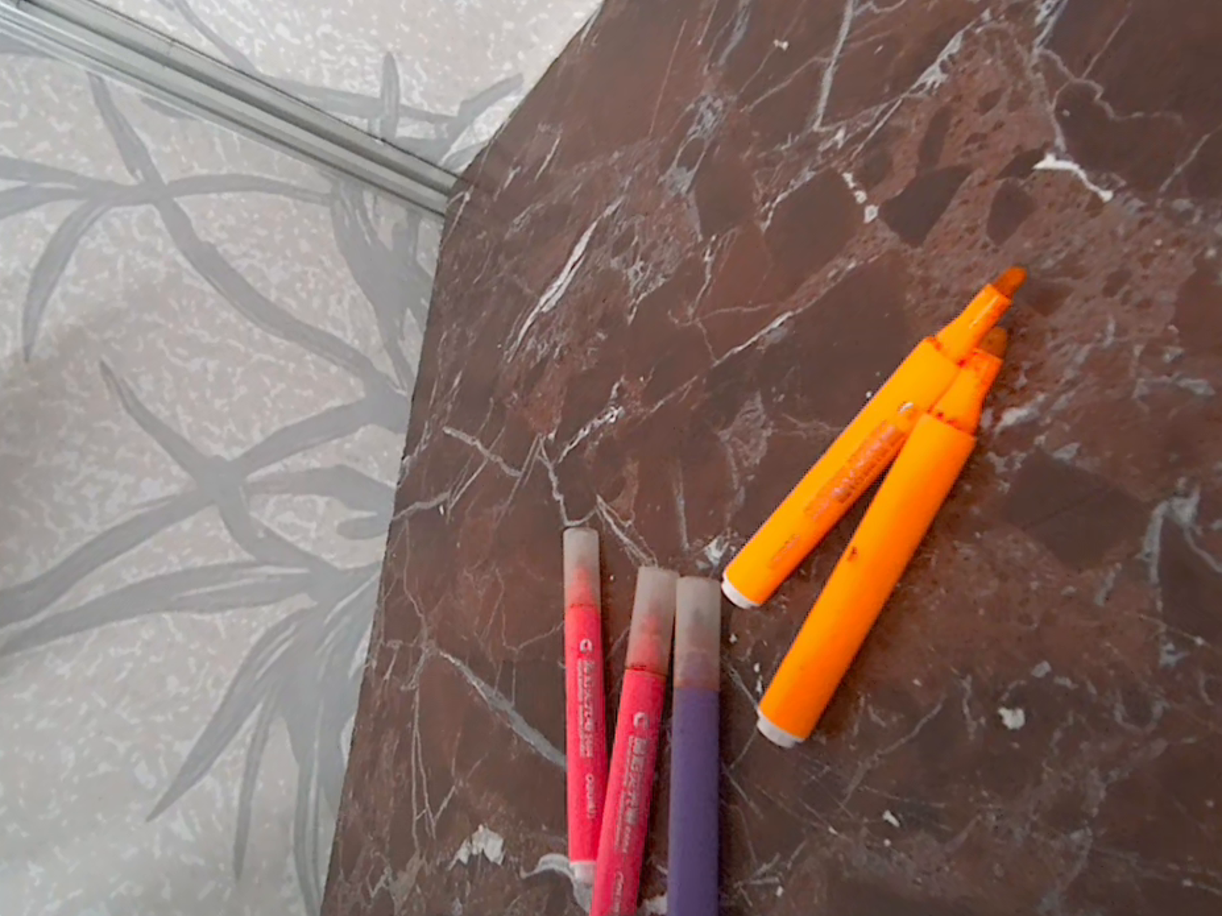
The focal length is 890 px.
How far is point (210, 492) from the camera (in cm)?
67.0
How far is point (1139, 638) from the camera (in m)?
0.190
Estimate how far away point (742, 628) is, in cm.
29.9
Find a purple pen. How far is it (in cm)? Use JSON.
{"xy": [695, 596], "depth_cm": 30.8}
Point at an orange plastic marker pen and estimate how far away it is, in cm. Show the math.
Pixel: (861, 454)
Edges: (735, 601), (1019, 269)
Apparent size = √((1019 - 735)² + (601 - 269)²) = 437 px
Real size ≈ 12.1 cm
Distance from the camera = focal length · real size / apparent size = 890 · 12.1 / 437 = 24.6 cm
